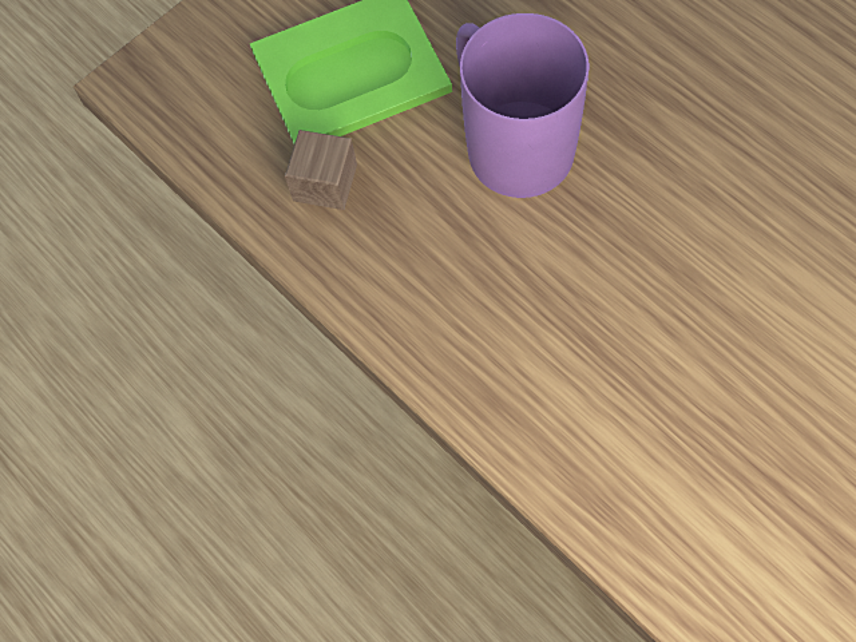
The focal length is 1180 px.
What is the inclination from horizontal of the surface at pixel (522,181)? 87°
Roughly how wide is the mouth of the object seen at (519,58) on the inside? 0.082 m
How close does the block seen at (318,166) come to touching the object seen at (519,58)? 0.081 m
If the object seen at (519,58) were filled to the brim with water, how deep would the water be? 0.101 m
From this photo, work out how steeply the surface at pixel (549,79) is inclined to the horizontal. 88°
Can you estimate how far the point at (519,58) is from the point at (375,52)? 0.134 m
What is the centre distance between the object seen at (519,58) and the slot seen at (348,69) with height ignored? 0.147 m
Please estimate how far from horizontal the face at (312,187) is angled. 89°
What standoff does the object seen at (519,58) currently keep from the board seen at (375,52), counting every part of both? 0.020 m
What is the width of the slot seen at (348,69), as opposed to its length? 0.051 m
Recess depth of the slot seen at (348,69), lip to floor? 0.009 m
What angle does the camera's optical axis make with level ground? 67°
